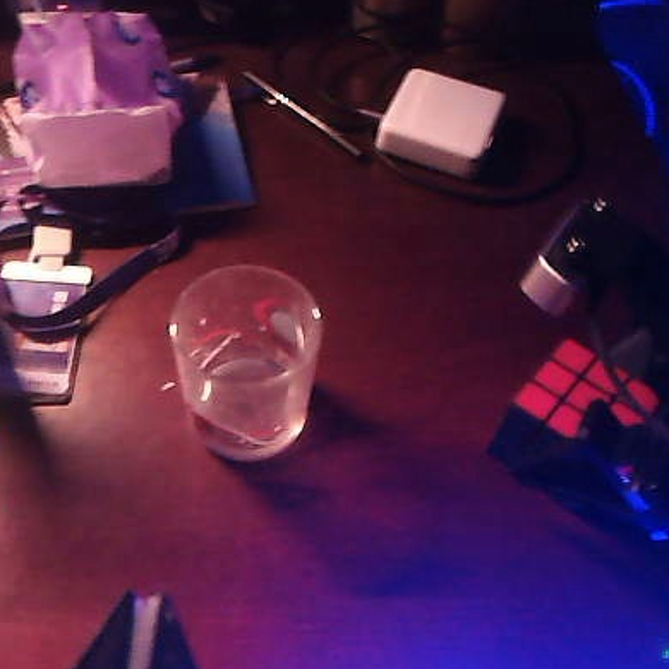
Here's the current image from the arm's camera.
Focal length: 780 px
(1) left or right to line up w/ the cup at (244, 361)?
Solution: right
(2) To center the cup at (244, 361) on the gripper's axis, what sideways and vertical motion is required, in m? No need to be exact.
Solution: 0.02 right; 0.19 down
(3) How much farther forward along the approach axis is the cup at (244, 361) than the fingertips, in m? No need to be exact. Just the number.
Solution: 0.33
